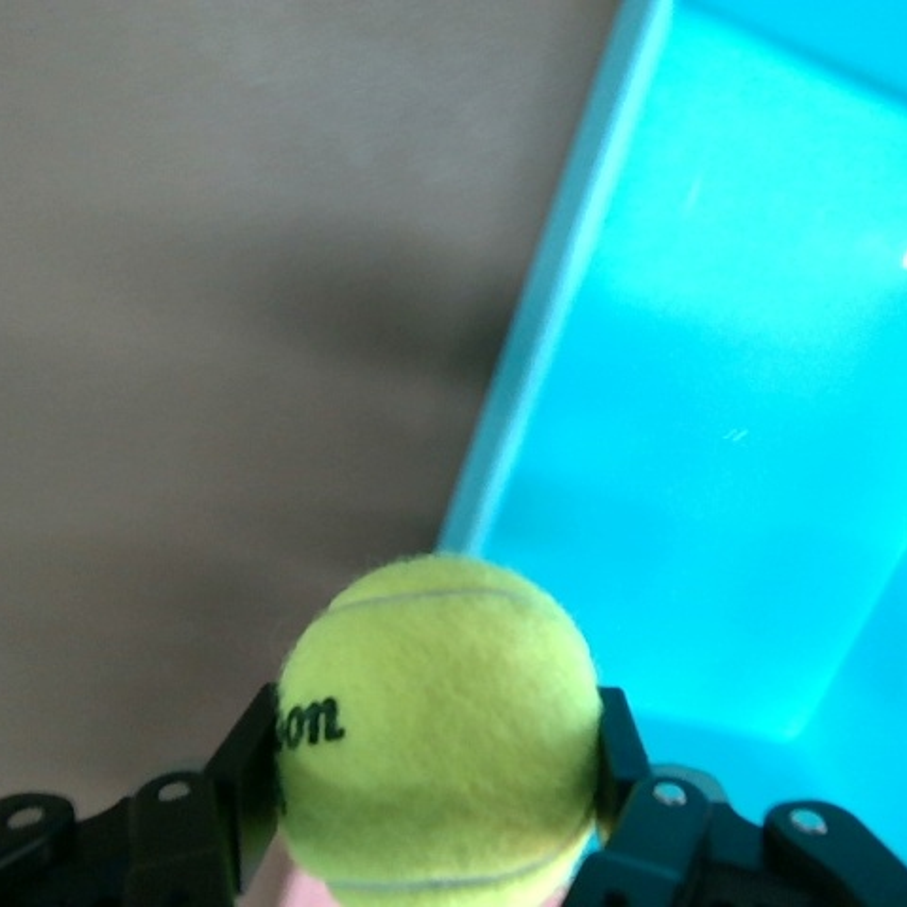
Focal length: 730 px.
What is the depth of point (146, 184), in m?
0.262
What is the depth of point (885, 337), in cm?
31.3
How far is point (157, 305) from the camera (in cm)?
27.7
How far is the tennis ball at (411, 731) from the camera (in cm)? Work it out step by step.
Actual size ~ 5.8 cm
Edge pixels: (276, 731), (598, 731)
Size in pixels = 598 - 276 = 322 px
Depth = focal length * actual size / size in pixels = 730 * 5.8 / 322 = 13.1 cm
